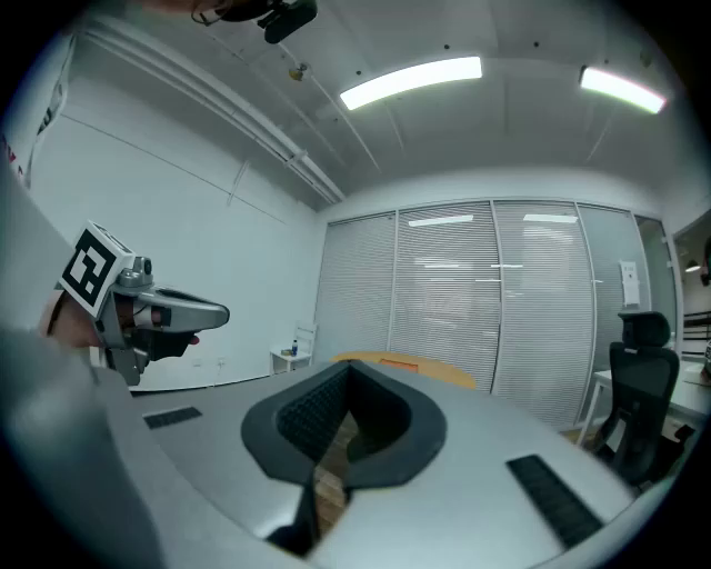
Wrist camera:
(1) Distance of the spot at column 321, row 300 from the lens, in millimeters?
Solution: about 2384 mm
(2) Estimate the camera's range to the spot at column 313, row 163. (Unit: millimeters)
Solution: about 1897 mm
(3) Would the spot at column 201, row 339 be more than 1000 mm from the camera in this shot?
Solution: yes
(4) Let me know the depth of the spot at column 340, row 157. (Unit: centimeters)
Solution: about 240.8 cm
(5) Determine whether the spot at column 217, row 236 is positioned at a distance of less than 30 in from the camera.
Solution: no
